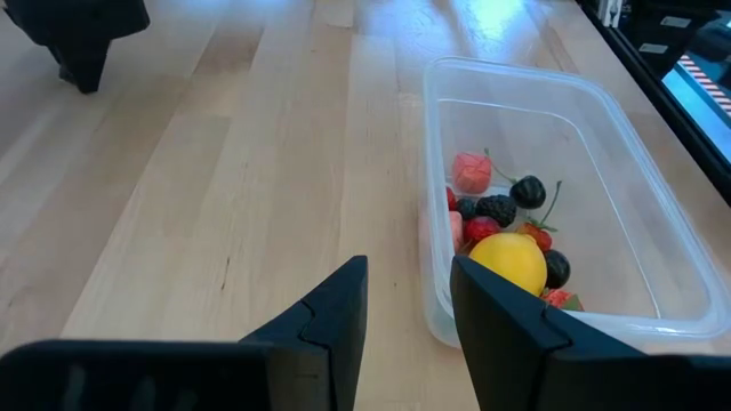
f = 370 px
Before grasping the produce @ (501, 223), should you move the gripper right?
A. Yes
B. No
A
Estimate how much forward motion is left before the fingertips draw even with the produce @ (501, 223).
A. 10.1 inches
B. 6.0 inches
B
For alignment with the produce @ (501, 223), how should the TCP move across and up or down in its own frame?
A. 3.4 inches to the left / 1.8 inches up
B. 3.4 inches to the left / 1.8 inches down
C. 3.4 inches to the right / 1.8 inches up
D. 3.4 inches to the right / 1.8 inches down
D
